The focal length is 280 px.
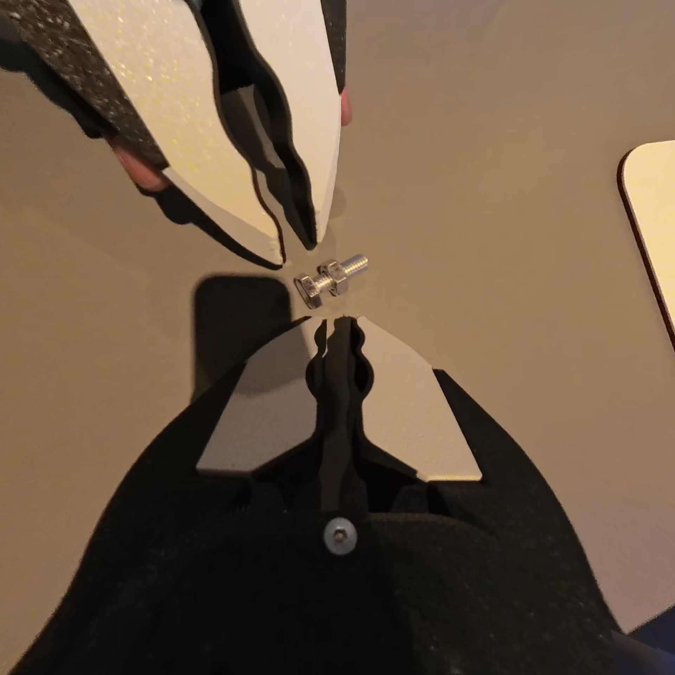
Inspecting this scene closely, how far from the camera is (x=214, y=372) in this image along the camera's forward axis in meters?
0.14

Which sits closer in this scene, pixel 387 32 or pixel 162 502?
pixel 162 502

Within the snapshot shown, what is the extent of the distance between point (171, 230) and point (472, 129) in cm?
19.0

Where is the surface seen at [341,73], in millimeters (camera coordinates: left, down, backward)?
(-2, -93, -100)

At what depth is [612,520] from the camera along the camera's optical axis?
159 mm

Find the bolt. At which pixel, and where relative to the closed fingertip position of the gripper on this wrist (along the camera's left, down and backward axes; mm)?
(330, 281), offset (4, -20, 3)

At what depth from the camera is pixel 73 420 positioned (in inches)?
5.06

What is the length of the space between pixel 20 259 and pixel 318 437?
0.17 m

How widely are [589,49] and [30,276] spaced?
0.37 m

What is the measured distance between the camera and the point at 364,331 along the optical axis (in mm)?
114

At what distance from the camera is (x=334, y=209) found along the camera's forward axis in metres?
0.16

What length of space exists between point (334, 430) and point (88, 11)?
0.16 metres

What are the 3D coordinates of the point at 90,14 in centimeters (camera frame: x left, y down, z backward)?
(5.8, -7.6, -6.6)

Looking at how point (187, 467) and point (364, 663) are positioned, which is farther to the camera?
point (187, 467)

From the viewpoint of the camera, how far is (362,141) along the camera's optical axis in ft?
0.55

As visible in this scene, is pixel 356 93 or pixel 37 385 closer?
pixel 37 385

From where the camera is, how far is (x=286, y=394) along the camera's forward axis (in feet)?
0.28

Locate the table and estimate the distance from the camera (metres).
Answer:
(475,328), 0.162 metres

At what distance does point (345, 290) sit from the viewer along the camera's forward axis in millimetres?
152
